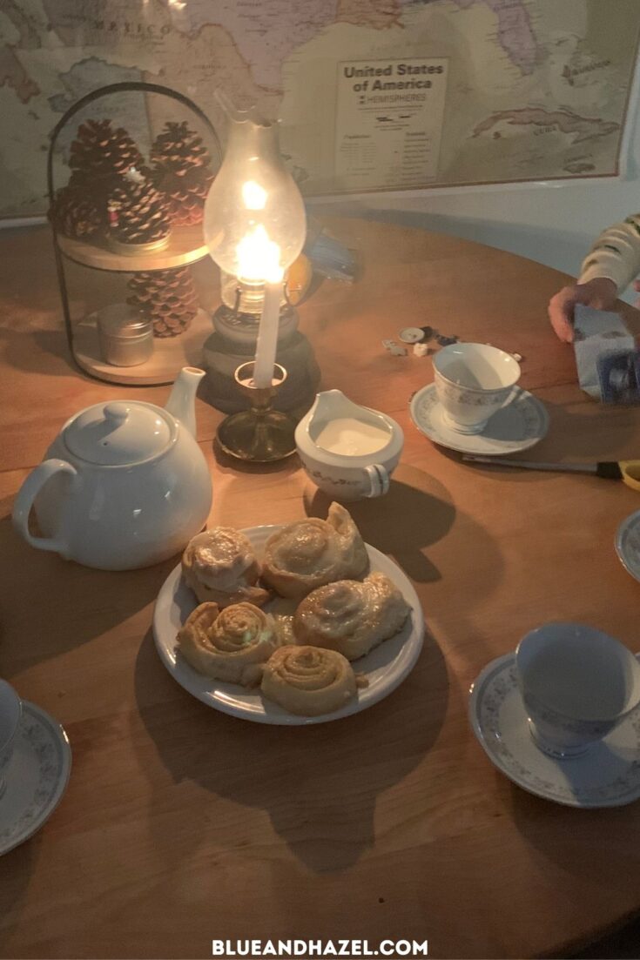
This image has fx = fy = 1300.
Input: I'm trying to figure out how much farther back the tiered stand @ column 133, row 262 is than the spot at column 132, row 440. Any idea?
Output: 9.1 in
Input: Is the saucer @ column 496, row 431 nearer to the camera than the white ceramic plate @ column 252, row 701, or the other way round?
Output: the white ceramic plate
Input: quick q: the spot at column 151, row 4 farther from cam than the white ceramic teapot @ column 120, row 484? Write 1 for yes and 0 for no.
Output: 1
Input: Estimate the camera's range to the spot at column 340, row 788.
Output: 41.2 in
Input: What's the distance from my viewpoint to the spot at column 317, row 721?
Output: 41.8 in
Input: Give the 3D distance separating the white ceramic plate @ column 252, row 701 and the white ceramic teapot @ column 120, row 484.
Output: 9.3 in
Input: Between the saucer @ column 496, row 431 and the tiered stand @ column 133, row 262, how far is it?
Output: 17.0 in
